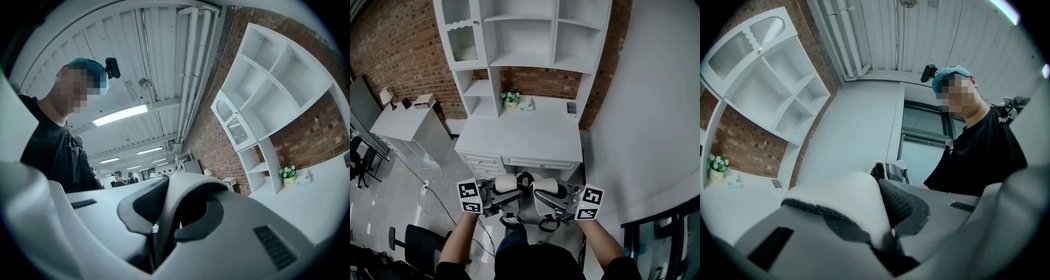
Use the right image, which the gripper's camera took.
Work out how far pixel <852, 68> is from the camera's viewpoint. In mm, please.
Estimated at 1069 millimeters.
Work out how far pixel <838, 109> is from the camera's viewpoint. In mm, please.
Estimated at 1162 millimeters.
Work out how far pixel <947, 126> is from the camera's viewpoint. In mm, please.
Estimated at 1282 millimeters.
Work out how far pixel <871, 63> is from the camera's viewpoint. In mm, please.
Estimated at 1227 millimeters.
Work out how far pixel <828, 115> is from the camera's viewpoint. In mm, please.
Estimated at 1128 millimeters.
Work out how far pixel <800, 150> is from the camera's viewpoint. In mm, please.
Estimated at 850 millimeters.
